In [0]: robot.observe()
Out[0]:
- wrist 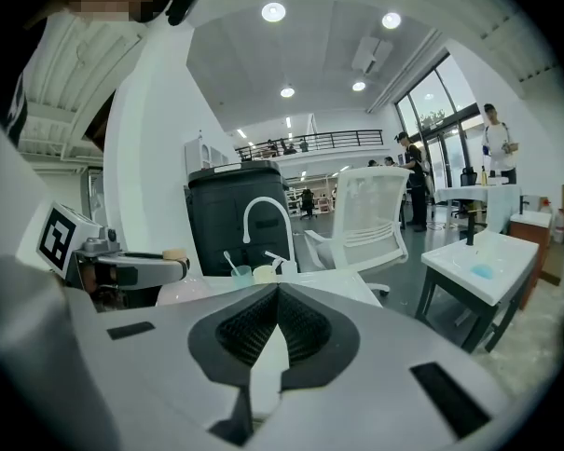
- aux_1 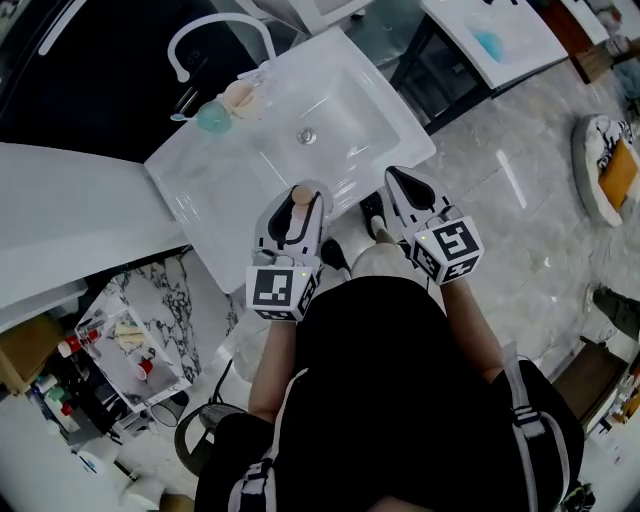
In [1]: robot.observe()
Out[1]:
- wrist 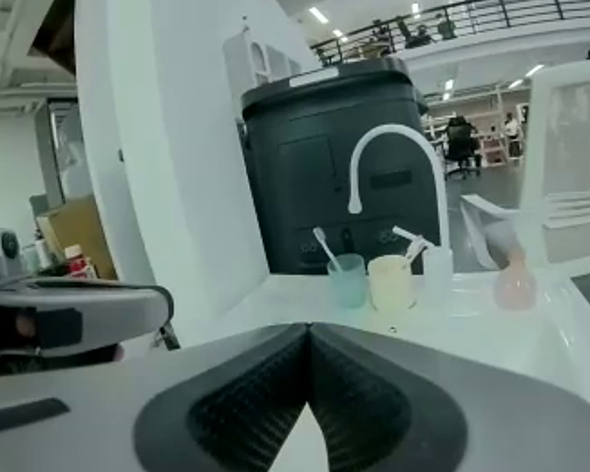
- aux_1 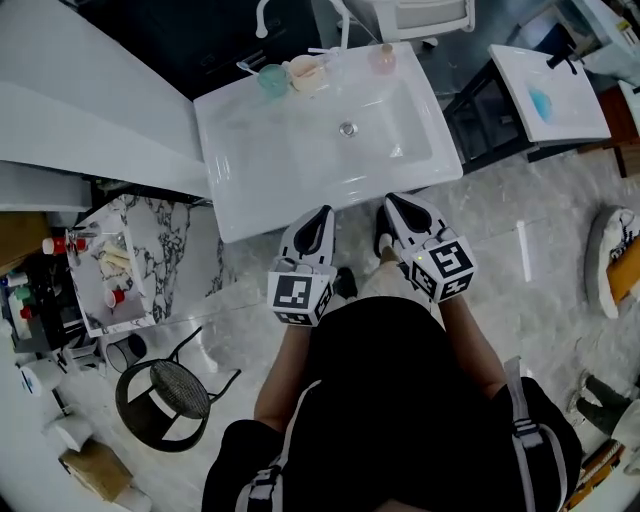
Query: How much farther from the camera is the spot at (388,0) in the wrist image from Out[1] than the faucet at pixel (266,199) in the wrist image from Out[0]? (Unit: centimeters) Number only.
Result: 373.6
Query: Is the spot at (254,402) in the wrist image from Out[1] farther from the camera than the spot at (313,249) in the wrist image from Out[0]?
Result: no
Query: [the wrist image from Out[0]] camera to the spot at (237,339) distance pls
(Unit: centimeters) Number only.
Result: 7.0
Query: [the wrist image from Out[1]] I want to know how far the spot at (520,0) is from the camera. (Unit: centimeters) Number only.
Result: 285.2
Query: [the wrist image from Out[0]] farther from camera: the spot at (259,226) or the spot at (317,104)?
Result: spot at (317,104)
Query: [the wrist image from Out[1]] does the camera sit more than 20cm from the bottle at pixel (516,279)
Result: yes
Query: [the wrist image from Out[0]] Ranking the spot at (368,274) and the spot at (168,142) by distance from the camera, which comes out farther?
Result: spot at (368,274)
